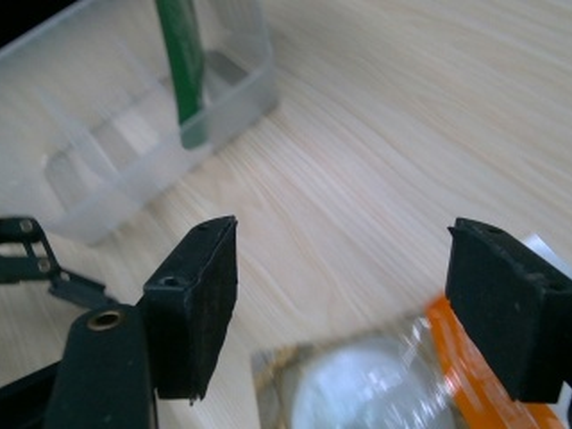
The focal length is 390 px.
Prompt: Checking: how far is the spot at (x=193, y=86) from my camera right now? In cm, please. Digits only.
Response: 28.2

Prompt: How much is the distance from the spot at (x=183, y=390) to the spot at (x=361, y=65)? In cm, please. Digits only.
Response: 34.2

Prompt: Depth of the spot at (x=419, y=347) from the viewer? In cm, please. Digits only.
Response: 20.6

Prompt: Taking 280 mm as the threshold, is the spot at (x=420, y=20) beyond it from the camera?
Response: yes

